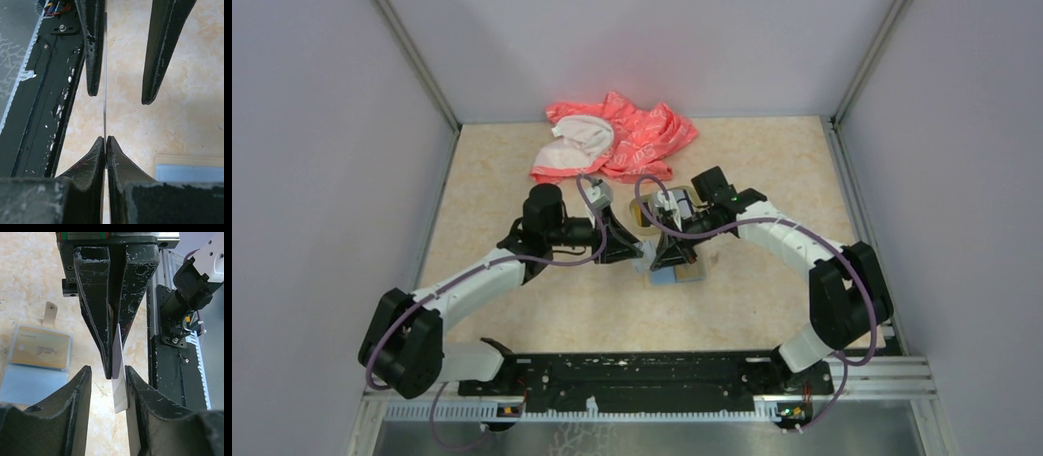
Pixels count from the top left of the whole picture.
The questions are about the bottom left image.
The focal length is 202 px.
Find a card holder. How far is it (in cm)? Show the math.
Pixel: (34, 367)
Edge pixels: (7, 361), (68, 376)
Apparent span = sqrt((68 - 7)**2 + (376 - 361)**2) = 63 px
Real span ~ 9.6 cm
Distance from the camera = focal length * real span / apparent span = 202 * 9.6 / 63 = 30.8 cm
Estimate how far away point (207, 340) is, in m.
0.53
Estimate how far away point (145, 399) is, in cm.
8.5
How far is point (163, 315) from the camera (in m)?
0.50
